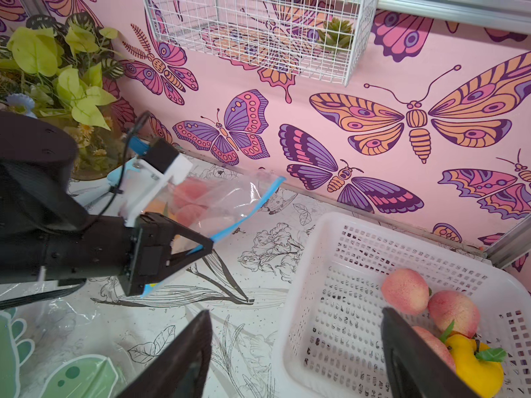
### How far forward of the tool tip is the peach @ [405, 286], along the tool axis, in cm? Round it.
21

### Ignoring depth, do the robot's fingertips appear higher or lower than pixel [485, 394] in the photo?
higher

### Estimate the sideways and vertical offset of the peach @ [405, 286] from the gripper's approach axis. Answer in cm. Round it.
right: 18, down: 21

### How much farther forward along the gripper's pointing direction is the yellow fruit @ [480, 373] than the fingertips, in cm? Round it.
11

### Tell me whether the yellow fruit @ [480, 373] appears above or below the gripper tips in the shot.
below

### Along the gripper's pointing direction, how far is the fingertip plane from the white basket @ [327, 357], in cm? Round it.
15

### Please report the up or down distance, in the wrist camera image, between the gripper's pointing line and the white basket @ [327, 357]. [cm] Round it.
down: 29

